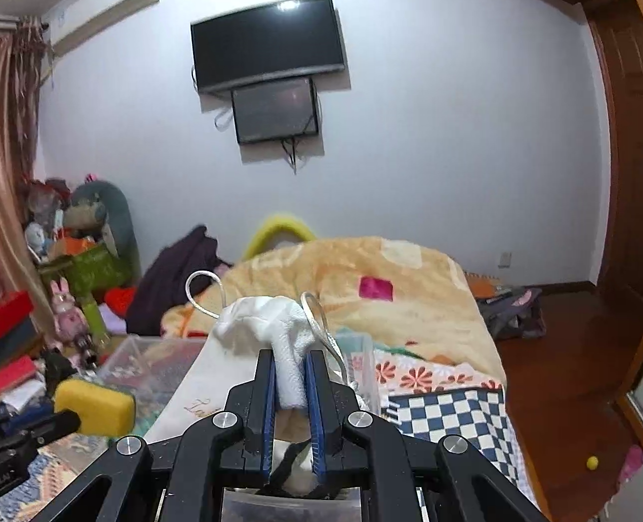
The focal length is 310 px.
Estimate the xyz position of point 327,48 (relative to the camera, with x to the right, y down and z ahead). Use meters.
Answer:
(0.059, -1.022, 1.228)

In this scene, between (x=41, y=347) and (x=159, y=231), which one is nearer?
(x=41, y=347)

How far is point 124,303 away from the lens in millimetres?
998

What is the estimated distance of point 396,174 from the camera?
4.912ft

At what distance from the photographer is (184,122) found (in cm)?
142.6

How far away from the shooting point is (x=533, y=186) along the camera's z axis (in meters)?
1.457

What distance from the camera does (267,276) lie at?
0.828 m

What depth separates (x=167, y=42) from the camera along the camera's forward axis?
124.9 centimetres

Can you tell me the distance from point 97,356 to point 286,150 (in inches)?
48.98

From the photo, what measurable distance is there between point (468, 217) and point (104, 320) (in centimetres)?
180.3

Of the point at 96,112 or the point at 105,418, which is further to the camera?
the point at 96,112

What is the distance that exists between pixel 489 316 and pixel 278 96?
1434mm

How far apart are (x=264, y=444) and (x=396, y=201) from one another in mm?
1572

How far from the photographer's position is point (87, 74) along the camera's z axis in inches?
50.07

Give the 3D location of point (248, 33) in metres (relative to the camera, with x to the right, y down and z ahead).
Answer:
(-0.314, -1.141, 1.195)

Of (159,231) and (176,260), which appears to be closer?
(176,260)

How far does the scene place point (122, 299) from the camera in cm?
101.6

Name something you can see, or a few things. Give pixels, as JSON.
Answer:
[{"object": "white drawstring cloth pouch", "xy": [268, 324]}]
